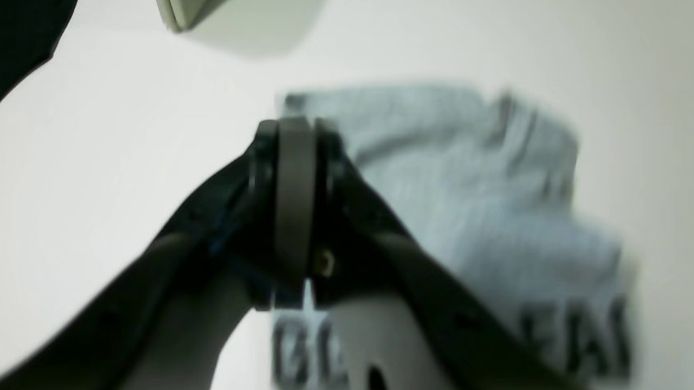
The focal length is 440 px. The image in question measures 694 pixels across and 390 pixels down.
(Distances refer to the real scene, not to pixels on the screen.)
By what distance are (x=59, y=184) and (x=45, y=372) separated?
1.270 feet

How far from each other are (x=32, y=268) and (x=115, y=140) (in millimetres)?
131

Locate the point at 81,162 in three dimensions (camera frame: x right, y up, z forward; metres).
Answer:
(-0.243, 0.030, 0.380)

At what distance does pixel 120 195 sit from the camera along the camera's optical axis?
36.0 centimetres

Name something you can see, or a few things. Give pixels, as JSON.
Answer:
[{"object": "T-shirt", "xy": [485, 177]}]

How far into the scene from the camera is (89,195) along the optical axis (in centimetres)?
36.0

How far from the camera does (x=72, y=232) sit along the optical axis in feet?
1.120

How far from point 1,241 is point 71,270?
76 millimetres

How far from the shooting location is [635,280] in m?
0.319

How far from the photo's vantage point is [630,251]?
0.330m

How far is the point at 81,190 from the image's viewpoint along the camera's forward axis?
1.191 ft

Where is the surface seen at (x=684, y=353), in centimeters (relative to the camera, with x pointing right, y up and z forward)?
(19.9, -9.4, 28.9)

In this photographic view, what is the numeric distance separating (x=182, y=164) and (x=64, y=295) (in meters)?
0.137

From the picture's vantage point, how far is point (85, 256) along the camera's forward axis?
0.329 m

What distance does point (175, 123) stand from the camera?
398 millimetres
